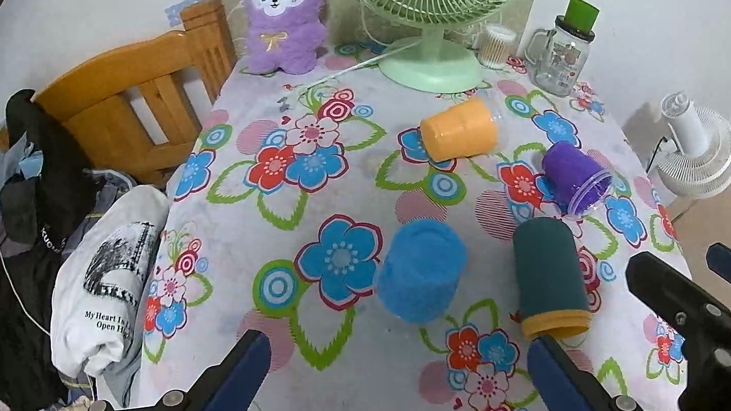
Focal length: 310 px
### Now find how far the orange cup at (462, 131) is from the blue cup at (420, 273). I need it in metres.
0.188 m

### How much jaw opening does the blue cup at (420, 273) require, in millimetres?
53 mm

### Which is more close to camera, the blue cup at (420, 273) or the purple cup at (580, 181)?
the blue cup

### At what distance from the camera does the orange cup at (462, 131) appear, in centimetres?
31.8 cm

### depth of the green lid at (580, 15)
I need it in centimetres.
32.8 cm

